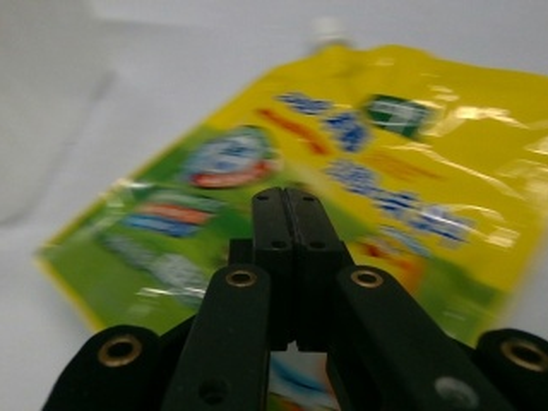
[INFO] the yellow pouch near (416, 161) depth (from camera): 18 cm.
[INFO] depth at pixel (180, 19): 26 cm.
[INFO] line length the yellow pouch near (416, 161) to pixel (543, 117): 7 cm.
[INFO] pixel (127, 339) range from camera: 6 cm.
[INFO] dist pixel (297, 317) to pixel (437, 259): 9 cm.
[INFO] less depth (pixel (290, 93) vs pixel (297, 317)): Pixel (297, 317).
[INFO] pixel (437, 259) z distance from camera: 15 cm.
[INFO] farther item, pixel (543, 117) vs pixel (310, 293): Pixel (543, 117).
